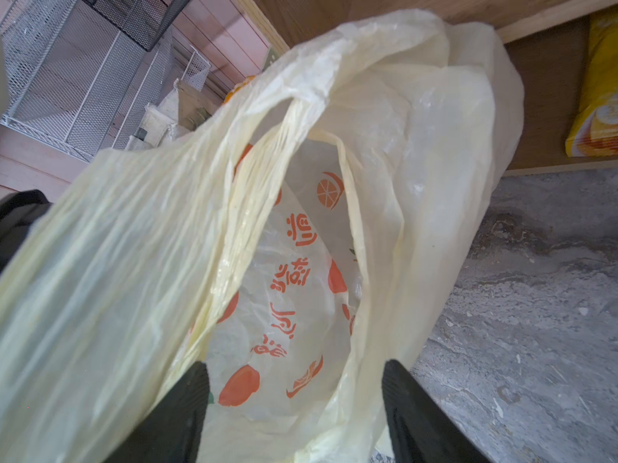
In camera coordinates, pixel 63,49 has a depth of 0.453 metres.
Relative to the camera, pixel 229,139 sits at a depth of 0.094 metres.
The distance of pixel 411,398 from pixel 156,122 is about 0.393 metres.
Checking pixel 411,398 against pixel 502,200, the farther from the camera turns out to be pixel 502,200.
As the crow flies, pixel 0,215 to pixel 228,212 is 0.120 metres.
